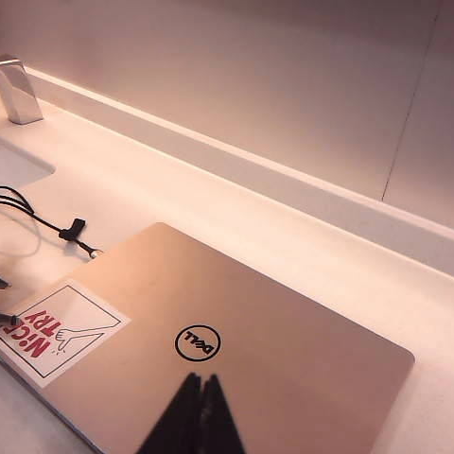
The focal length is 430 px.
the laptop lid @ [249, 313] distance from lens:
41.5 cm
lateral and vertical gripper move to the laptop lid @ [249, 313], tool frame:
right by 0.8 cm, down by 20.7 cm
